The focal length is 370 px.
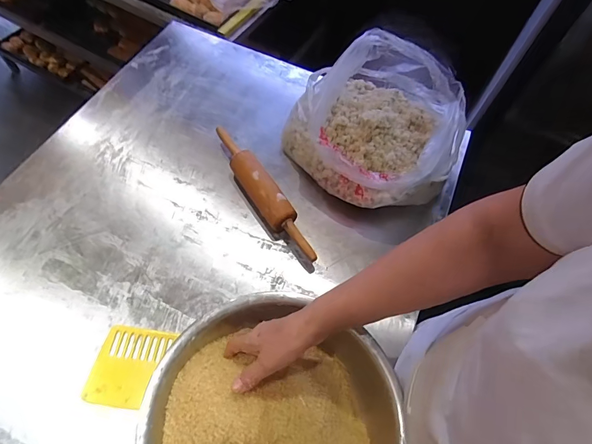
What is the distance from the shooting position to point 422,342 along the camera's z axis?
50.6 centimetres

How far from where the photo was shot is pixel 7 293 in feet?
2.029

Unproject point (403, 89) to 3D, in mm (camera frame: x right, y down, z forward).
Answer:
(231, -284, 795)

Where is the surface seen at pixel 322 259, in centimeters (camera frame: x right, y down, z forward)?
(4.9, 6.8, 67.7)

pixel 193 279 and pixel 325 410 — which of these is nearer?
pixel 325 410

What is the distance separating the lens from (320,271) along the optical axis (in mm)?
674

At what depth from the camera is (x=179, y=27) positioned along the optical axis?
96.7 cm

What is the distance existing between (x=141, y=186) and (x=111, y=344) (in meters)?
0.310

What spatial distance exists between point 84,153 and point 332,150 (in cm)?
51.4

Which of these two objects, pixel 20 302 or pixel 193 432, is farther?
pixel 20 302

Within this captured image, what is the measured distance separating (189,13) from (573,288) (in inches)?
44.45

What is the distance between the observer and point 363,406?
54.7 cm

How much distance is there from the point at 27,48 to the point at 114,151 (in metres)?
1.550

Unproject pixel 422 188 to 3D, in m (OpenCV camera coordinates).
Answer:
(0.239, -0.063, 0.700)

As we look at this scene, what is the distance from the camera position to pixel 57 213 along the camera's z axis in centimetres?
69.4

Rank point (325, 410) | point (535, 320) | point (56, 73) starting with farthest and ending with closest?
point (56, 73), point (325, 410), point (535, 320)

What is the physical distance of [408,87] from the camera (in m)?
0.783

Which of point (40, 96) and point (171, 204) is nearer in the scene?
point (171, 204)

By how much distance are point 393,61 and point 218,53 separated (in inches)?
17.38

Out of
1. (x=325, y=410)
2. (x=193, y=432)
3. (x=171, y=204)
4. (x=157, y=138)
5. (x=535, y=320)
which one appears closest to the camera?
(x=535, y=320)

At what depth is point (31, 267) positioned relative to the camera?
63.9cm

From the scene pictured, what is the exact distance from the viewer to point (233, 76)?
3.031 ft

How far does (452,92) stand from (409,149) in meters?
0.139
